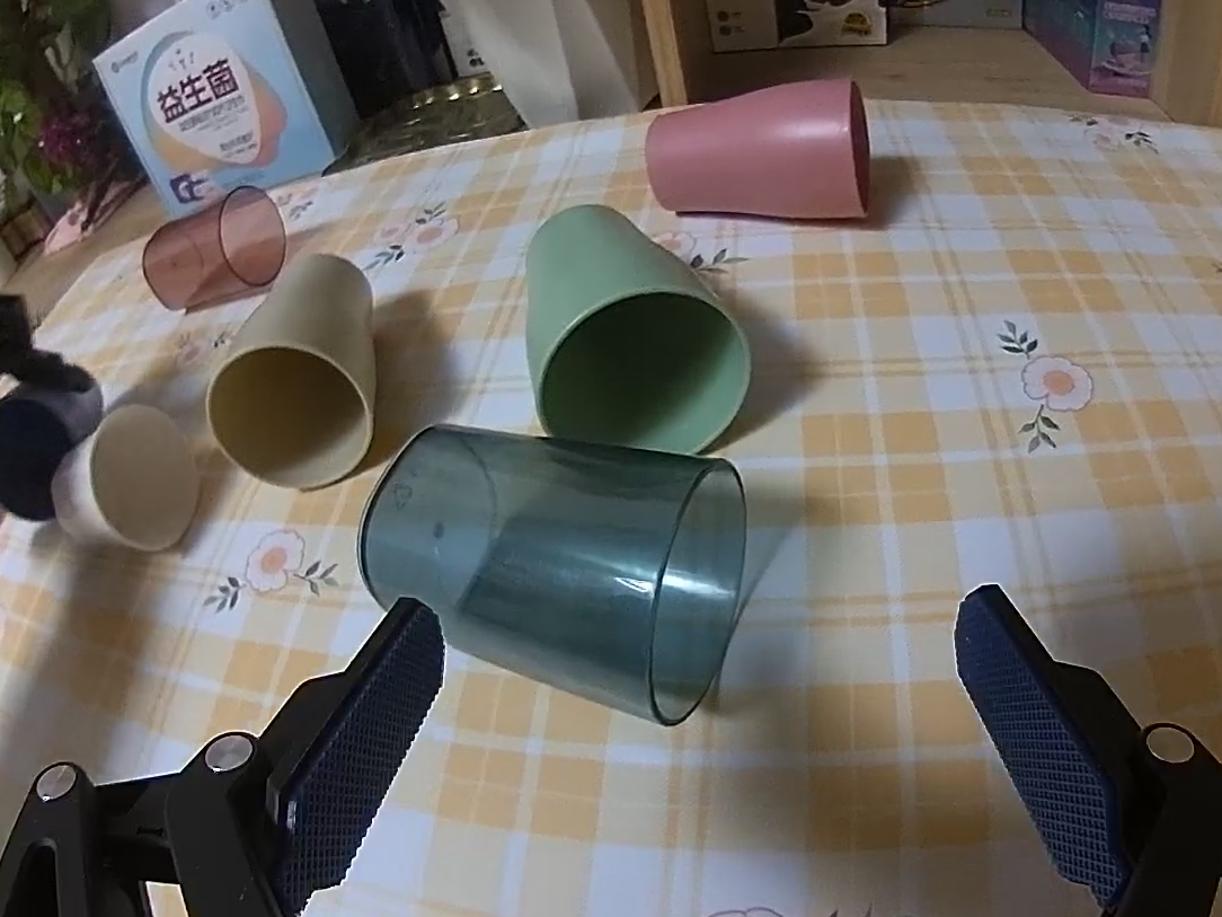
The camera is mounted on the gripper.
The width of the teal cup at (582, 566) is 6 cm.
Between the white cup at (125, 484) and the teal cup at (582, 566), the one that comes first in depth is the teal cup.
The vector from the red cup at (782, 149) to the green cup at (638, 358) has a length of 12 cm.
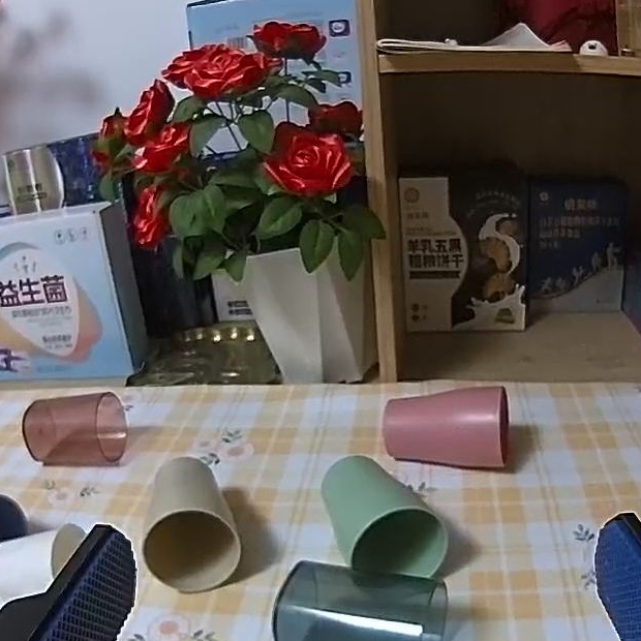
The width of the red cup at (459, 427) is 6 cm.
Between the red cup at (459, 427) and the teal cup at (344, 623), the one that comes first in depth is the teal cup.
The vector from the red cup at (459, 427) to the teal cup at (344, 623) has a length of 23 cm.
